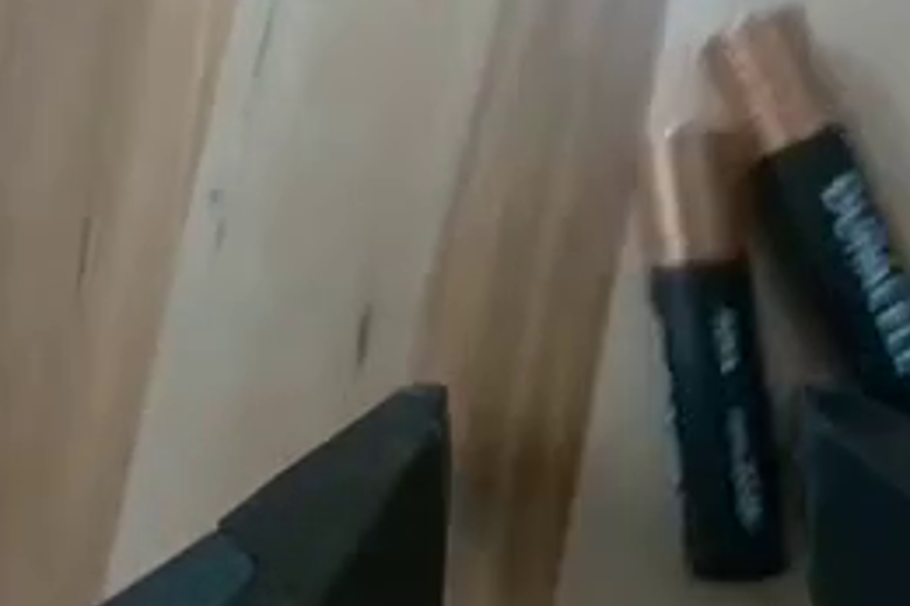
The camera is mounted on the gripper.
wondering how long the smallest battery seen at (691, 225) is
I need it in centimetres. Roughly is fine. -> 4 cm.
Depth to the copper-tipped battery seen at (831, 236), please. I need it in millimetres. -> 104 mm.
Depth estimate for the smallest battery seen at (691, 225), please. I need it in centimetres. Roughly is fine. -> 11 cm.
